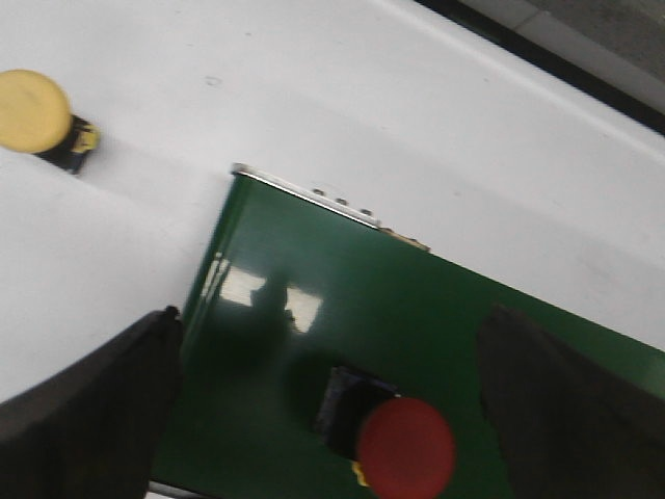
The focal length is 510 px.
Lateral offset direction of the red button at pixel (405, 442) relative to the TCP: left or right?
Should be right.
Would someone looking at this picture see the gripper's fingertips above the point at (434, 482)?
Yes.
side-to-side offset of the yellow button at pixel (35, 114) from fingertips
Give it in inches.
5.2in to the left to line up with the yellow button at pixel (35, 114).
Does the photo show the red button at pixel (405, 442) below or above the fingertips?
The red button at pixel (405, 442) appears below the fingertips in the photo.
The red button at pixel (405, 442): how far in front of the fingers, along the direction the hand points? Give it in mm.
Around 32mm to go.
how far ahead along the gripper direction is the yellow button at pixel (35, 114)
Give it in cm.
About 13.9cm along the axis.
